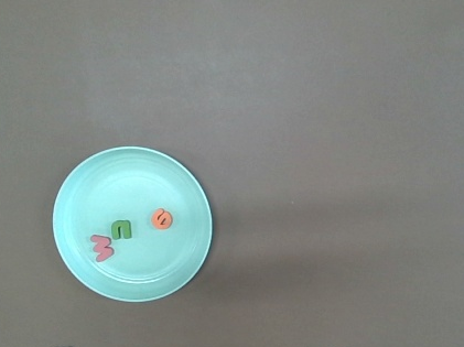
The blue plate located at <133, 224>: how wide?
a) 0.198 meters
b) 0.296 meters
a
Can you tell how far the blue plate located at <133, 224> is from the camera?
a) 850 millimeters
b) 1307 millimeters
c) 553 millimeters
c
